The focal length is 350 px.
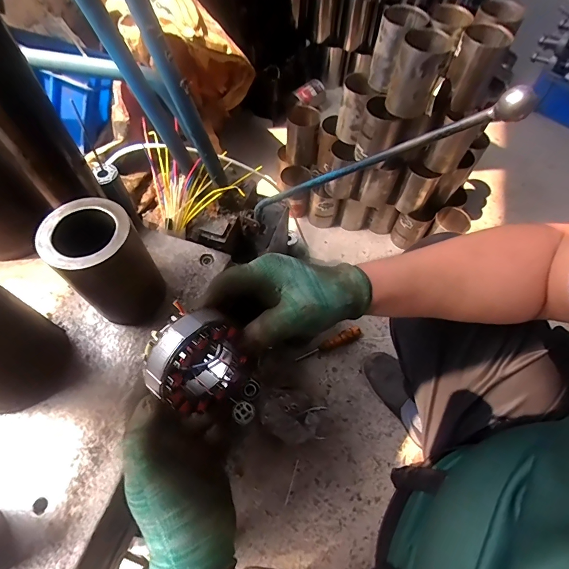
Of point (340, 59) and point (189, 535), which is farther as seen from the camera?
point (340, 59)

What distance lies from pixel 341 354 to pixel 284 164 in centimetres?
58.5

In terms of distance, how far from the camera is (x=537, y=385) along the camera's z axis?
40.7 centimetres

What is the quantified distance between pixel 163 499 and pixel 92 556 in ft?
0.814

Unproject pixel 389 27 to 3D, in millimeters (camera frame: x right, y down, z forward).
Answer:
(207, -504, 697)

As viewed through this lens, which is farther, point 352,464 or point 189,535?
point 352,464

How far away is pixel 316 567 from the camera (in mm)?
671

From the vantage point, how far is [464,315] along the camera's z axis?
38.0 centimetres

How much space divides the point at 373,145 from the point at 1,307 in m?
0.741

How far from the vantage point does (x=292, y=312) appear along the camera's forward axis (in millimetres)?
286

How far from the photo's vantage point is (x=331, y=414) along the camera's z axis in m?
0.809

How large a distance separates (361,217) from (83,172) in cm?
76.6

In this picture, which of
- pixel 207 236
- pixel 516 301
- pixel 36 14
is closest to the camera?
pixel 516 301

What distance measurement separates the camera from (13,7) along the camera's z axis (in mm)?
880

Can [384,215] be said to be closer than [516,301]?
No

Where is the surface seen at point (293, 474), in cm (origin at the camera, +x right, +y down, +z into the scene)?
(2.0, 41.2, 74.9)

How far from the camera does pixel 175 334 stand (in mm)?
268

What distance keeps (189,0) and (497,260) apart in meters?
0.917

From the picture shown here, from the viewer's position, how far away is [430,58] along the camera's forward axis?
0.636 metres

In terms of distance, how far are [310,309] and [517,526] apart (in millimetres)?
224

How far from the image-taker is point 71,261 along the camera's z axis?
0.337m

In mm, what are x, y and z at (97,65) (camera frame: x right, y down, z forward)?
(-273, -320, 524)

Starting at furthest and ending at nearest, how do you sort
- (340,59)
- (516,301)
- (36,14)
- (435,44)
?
(340,59) → (36,14) → (435,44) → (516,301)
